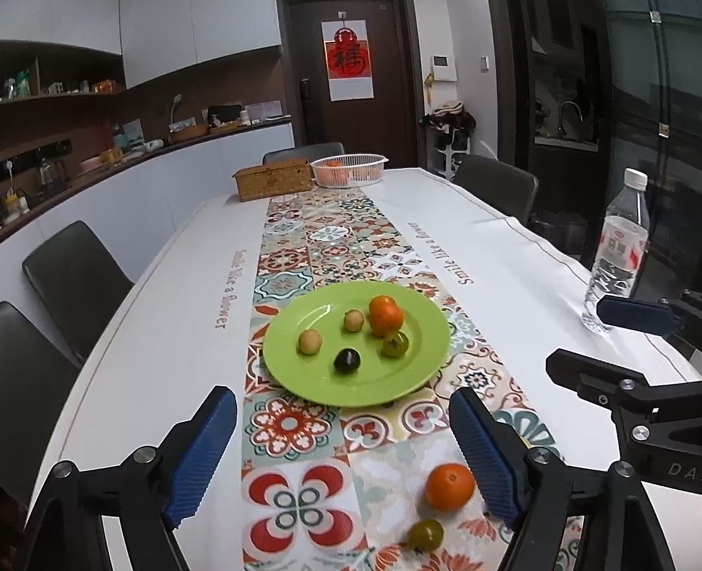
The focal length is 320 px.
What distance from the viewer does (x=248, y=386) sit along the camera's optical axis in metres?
0.332

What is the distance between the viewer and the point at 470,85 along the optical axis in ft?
5.939

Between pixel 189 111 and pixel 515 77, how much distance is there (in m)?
2.084

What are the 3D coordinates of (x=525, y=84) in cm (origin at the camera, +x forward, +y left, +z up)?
(145.8, -105.6, 123.1)

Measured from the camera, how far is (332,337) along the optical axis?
1.266 feet

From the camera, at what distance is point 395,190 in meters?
0.934

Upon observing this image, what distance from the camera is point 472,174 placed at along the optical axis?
88.1cm

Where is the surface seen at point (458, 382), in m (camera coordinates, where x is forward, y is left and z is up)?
(0.311, -0.113, -0.099)

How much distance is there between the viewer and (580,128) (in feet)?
7.055

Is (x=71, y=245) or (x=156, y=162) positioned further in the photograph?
(x=156, y=162)

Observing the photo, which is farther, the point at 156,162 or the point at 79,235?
the point at 156,162

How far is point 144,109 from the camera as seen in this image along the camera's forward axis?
1637mm

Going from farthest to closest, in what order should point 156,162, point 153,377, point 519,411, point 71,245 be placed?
point 156,162 → point 71,245 → point 153,377 → point 519,411

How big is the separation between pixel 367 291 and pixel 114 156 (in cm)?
204.2

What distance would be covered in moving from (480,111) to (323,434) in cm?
219.7

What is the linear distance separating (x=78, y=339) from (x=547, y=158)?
103.30 inches

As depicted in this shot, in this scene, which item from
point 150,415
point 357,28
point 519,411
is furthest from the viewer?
point 357,28

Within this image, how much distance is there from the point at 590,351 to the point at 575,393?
85mm

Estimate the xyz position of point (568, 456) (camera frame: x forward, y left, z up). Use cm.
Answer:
(21.3, -20.1, -15.1)

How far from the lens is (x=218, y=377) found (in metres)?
0.345

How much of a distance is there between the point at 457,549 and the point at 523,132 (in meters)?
2.113

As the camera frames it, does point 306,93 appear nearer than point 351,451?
No

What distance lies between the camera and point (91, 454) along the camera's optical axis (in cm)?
24.0
